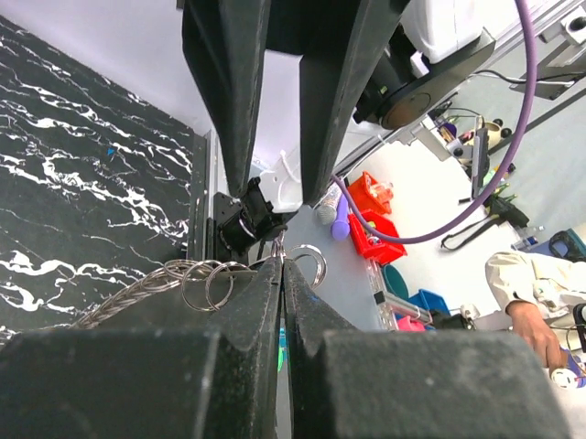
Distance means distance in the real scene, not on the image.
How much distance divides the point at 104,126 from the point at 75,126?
0.05 meters

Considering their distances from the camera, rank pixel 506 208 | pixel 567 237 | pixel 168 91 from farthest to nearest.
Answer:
pixel 506 208 → pixel 567 237 → pixel 168 91

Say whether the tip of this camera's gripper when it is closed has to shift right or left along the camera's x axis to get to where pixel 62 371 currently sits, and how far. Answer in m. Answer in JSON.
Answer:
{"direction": "left", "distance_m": 0.018}

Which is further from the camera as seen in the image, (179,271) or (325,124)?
(179,271)

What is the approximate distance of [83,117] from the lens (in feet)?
1.80

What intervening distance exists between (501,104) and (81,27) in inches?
123.65

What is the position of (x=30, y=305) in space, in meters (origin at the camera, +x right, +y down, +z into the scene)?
(-0.263, 0.086, 0.364)

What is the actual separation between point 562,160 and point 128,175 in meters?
2.86

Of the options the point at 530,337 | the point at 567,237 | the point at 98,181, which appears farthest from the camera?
the point at 567,237

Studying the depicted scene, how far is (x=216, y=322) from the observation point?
81 millimetres

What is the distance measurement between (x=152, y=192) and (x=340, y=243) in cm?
52.2

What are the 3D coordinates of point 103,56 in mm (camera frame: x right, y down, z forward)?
(-321, -293, 625)

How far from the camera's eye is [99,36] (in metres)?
0.60

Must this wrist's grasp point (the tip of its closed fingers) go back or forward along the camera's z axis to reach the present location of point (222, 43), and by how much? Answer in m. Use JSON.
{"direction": "back", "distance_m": 0.033}

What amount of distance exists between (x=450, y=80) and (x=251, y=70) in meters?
0.32

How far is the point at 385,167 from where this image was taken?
10.028 ft

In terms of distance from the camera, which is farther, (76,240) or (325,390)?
(76,240)

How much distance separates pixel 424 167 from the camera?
2.85 m

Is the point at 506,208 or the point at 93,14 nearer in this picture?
the point at 93,14

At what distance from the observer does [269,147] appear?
2.824 ft

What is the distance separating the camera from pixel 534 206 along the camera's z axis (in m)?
2.42

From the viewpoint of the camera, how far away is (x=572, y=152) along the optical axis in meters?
2.41

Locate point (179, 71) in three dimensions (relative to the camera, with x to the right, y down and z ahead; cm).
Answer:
(-20.0, -28.3, 67.0)

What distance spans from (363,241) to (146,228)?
24.06 inches

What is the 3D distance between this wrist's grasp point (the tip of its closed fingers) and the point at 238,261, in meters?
0.48

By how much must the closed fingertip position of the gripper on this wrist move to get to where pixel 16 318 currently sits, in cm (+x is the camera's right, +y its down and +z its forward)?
(-26.5, 7.7, 20.0)

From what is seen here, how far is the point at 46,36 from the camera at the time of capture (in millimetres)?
579
